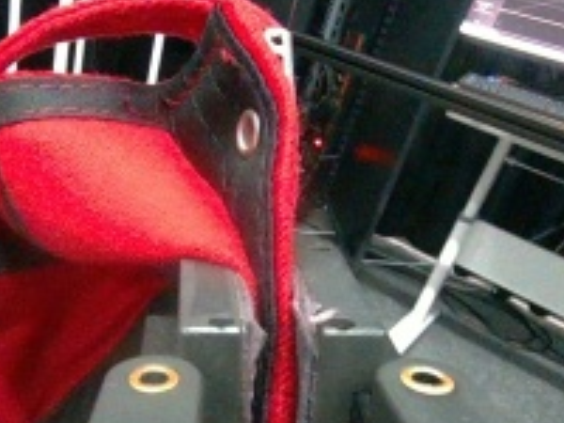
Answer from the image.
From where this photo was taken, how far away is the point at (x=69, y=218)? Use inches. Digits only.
4.6
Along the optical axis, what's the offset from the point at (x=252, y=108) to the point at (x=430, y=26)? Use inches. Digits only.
67.8
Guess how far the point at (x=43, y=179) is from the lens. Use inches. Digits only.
4.8
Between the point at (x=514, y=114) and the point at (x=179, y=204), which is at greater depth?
point at (x=514, y=114)
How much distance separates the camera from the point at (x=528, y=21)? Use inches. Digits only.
63.0
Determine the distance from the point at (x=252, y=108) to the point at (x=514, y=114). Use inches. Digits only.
45.1
